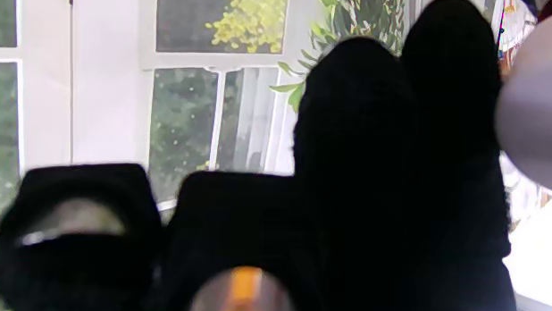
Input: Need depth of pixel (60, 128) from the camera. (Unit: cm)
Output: About 47.8 cm from the camera.
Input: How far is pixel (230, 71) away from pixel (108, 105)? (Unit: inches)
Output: The distance is about 6.5 in.
